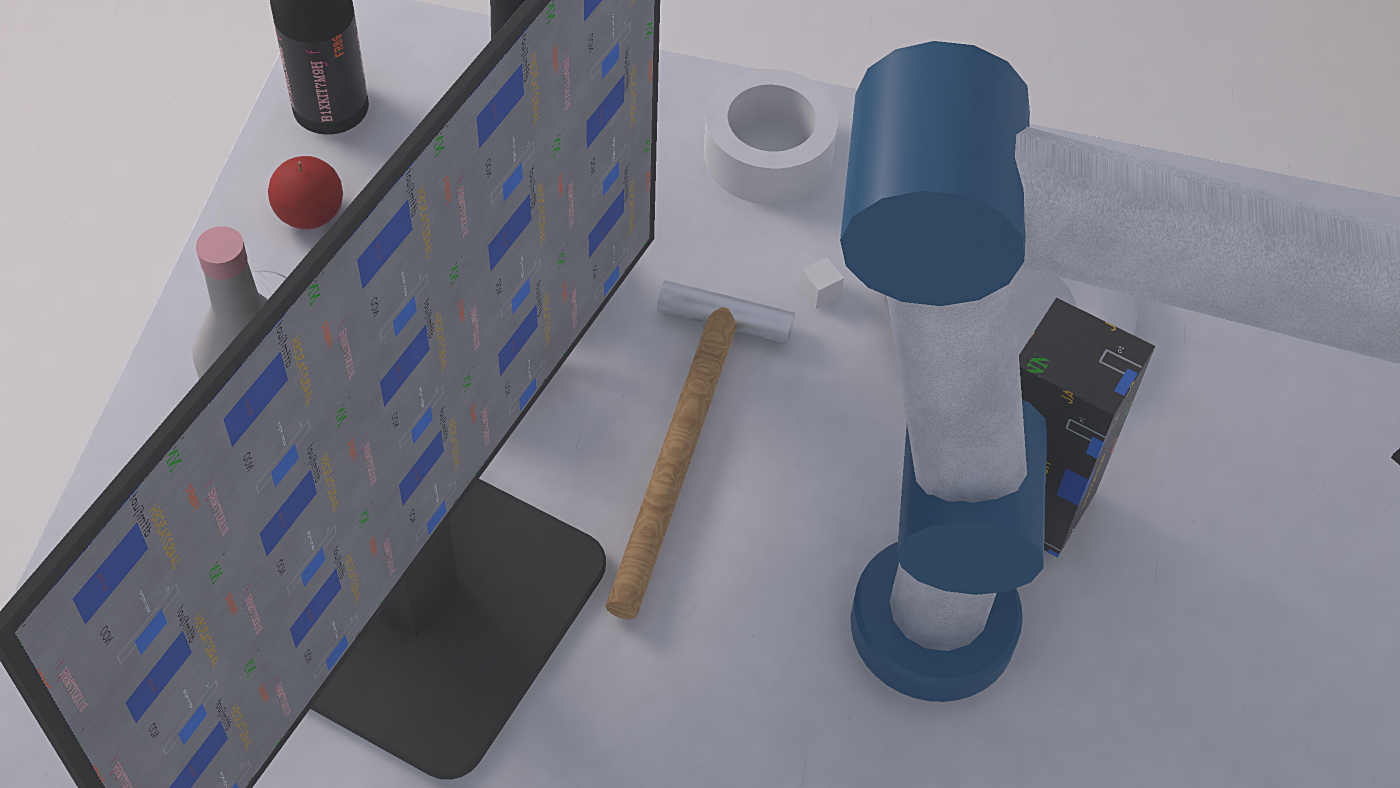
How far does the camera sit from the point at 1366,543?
1487 mm

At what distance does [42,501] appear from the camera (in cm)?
225.9

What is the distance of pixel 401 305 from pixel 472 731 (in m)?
0.394

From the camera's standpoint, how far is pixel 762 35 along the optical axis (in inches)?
106.92

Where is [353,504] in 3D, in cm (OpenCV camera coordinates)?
(-20.9, 6.7, 116.1)

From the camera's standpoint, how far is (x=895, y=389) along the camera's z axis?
61.04 inches

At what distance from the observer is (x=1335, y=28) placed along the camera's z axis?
276.4cm

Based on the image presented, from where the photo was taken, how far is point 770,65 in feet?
8.808

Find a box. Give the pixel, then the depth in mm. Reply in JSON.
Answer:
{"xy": [1078, 405], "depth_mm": 1316}

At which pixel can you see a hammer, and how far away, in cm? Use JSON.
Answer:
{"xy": [687, 423], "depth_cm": 149.5}

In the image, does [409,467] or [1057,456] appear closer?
[409,467]

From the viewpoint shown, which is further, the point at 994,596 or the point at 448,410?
the point at 994,596

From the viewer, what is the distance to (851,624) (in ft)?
4.666

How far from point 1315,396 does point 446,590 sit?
716 millimetres

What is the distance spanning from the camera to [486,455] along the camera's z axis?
1338mm

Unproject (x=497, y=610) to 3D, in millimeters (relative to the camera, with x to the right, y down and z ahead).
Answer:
(-149, 160, 1417)

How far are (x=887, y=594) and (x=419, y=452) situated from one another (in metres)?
0.383

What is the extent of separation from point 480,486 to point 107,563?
0.568 metres

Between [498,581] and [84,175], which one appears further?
[84,175]
